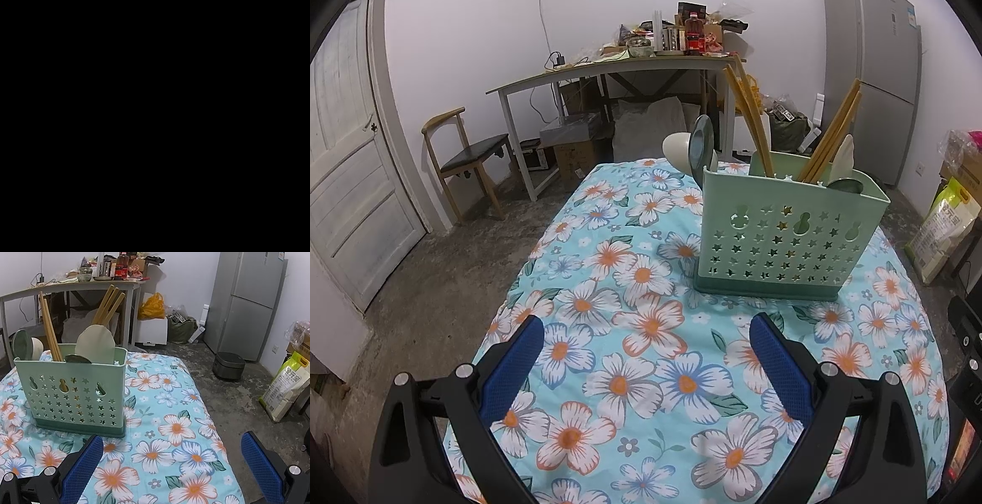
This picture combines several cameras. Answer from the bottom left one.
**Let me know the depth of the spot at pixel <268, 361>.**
Maybe 180.7 centimetres.

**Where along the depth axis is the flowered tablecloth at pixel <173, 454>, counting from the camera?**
It's 24.5 centimetres away.

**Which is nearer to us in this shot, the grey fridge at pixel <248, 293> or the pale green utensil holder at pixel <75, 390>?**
the pale green utensil holder

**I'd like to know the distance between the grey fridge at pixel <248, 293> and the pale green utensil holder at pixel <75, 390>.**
I'd say 189.9 centimetres.

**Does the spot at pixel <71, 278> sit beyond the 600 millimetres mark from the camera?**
Yes.

